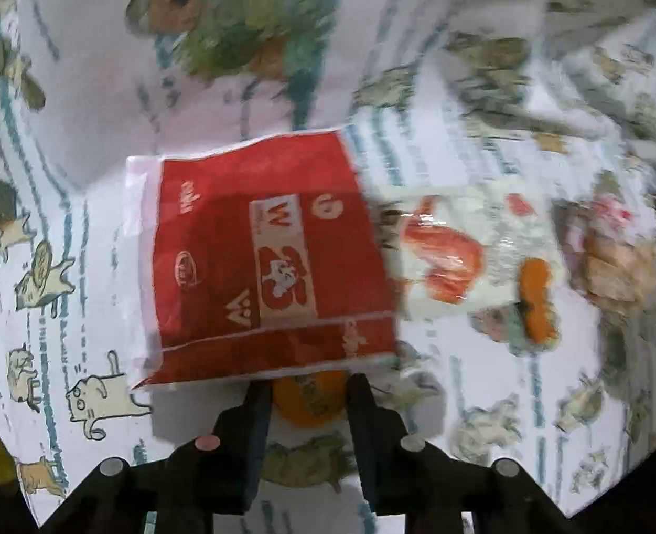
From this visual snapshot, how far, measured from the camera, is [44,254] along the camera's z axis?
0.129 m

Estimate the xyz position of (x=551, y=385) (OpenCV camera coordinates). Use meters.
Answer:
(0.129, 0.062, 0.141)

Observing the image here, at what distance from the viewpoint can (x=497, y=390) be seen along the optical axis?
137 millimetres

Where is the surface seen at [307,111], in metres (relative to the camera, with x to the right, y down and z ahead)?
(-0.009, -0.076, 0.143)

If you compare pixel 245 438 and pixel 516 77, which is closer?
pixel 245 438

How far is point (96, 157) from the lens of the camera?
117mm

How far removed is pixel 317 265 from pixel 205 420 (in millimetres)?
82

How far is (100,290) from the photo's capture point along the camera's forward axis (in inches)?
5.09

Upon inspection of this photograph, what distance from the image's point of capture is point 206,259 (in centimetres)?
12.8

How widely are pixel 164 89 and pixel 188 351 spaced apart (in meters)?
0.104

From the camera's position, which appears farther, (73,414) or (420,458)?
(73,414)

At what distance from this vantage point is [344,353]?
0.122 metres

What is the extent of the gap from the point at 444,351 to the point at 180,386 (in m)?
0.121

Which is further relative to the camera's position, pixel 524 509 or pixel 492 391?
pixel 492 391

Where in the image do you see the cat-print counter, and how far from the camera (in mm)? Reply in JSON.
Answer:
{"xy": [87, 123], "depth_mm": 93}

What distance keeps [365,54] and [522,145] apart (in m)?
0.137

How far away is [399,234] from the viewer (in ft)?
0.477

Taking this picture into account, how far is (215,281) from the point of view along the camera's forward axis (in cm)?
12.5

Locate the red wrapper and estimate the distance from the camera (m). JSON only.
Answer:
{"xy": [266, 259], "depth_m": 0.128}
